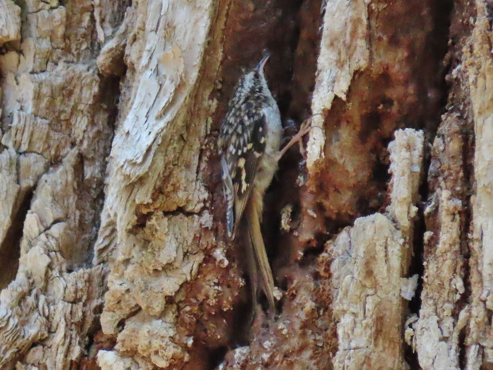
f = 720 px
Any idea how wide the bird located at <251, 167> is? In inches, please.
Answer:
Just about 1.1 inches.
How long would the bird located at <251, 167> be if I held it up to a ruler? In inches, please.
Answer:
4.8 inches, roughly.
